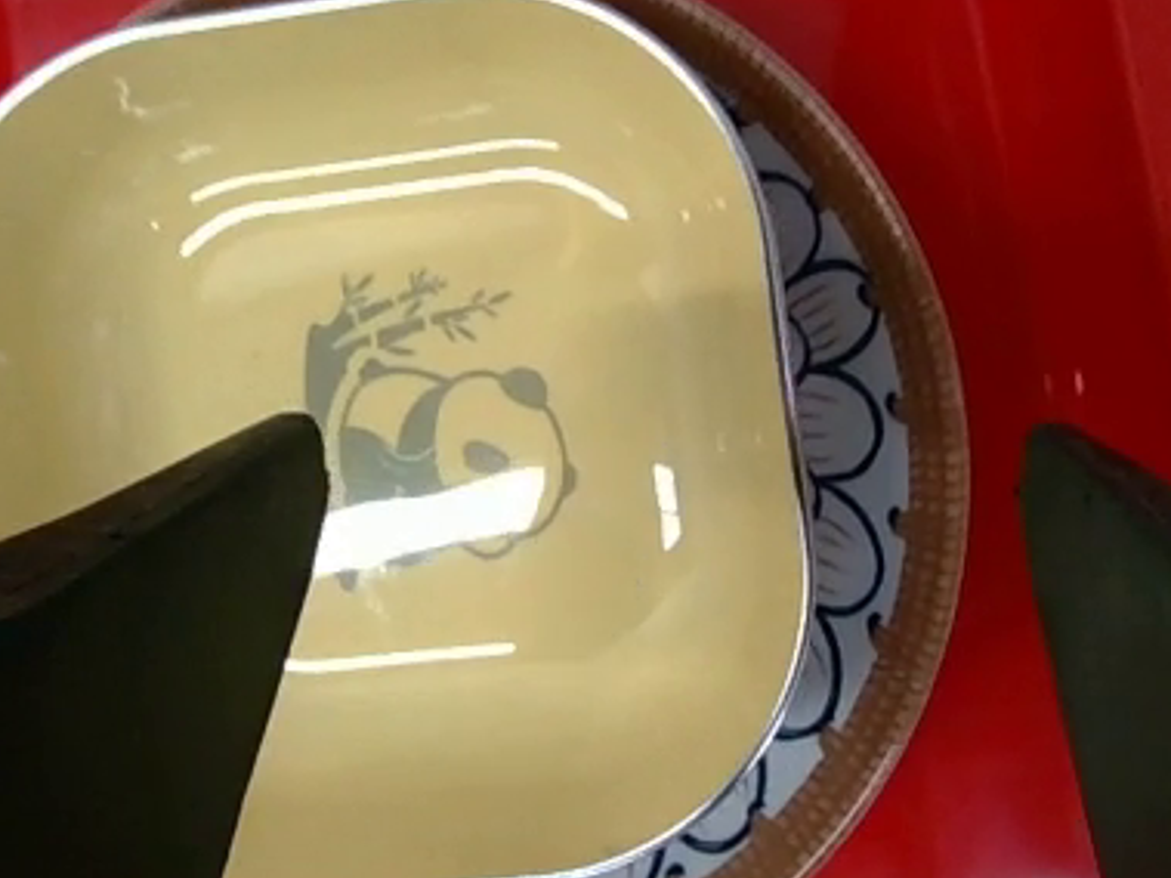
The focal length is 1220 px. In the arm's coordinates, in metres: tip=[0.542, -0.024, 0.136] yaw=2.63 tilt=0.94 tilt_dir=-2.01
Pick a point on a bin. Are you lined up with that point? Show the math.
Bin: pixel (1150, 174)
Where the gripper would land, going straight down: (713, 426)
Gap right in the image: about 0.069 m
Gap up in the image: about 0.039 m
Image right, in the arm's axes = (cos(yaw), sin(yaw)) = (cos(2.63), sin(2.63)) = (-0.872, 0.490)
Image up, in the arm's axes = (-sin(yaw), cos(yaw)) = (-0.490, -0.872)
Move = gap right * image right + gap up * image up = 0.069 * (-0.872, 0.490) + 0.039 * (-0.490, -0.872) = (-0.079, 0.000) m
Target = tip + move = (0.542, -0.024) + (-0.079, 0.000) = (0.463, -0.024) m
Distance to move = sqrt((-0.079)^2 + 0.000^2) = 0.079 m
Lined up (within 0.02 m)? 0.079 >= 0.02, so no
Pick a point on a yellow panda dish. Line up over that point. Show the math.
Yellow panda dish: pixel (162, 332)
Where the gripper would land, going straight down: (713, 426)
Gap right in the image: about -0.104 m
Gap up in the image: about 0.015 m
Image right, in the arm's axes = (cos(yaw), sin(yaw)) = (cos(2.63), sin(2.63)) = (-0.872, 0.490)
Image up, in the arm's axes = (-sin(yaw), cos(yaw)) = (-0.490, -0.872)
Move = gap right * image right + gap up * image up = -0.104 * (-0.872, 0.490) + 0.015 * (-0.490, -0.872) = (0.083, -0.064) m
Target = tip + move = (0.542, -0.024) + (0.083, -0.064) = (0.625, -0.088) m
Distance to move = sqrt(0.083^2 + (-0.064)^2) = 0.105 m
Lined up already (within 0.02 m)? 0.105 >= 0.02, so no
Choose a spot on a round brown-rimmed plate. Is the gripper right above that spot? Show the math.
Round brown-rimmed plate: pixel (885, 486)
Where the gripper would land, going straight down: (713, 426)
Gap right in the image: about 0.030 m
Gap up in the image: about -0.012 m
Image right, in the arm's axes = (cos(yaw), sin(yaw)) = (cos(2.63), sin(2.63)) = (-0.872, 0.490)
Image up, in the arm's axes = (-sin(yaw), cos(yaw)) = (-0.490, -0.872)
Move = gap right * image right + gap up * image up = 0.030 * (-0.872, 0.490) + (-0.012) * (-0.490, -0.872) = (-0.020, 0.025) m
Target = tip + move = (0.542, -0.024) + (-0.020, 0.025) = (0.522, 0.001) m
Distance to move = sqrt((-0.020)^2 + 0.025^2) = 0.032 m
Lined up (within 0.02 m)? 0.032 >= 0.02, so no
